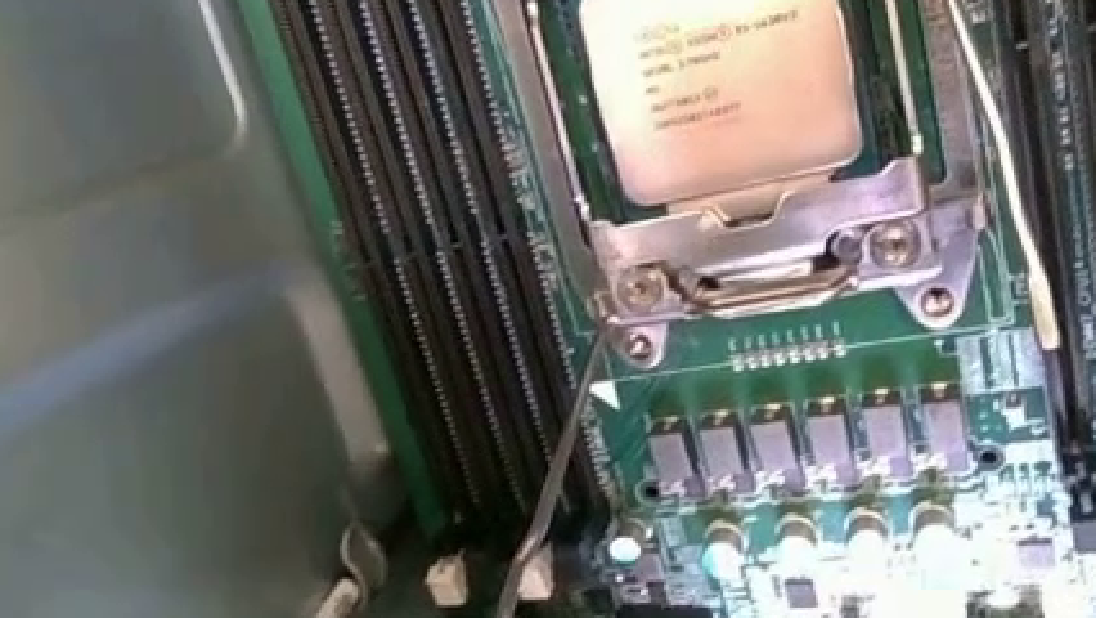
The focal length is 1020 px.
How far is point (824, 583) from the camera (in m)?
0.21
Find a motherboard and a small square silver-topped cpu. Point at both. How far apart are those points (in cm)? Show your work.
Motherboard: at (901, 109), depth ~ 16.8 cm
Small square silver-topped cpu: at (719, 47), depth ~ 16.8 cm
Offset across the image ~ 3.2 cm
Depth offset = 16.8 - 16.8 = 0.0 cm
Distance = sqrt(offset across the image**2 + depth offset**2) = sqrt(3.2**2 + 0.0**2) = 3.2 cm
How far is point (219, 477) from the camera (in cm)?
18.6
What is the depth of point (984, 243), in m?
0.17
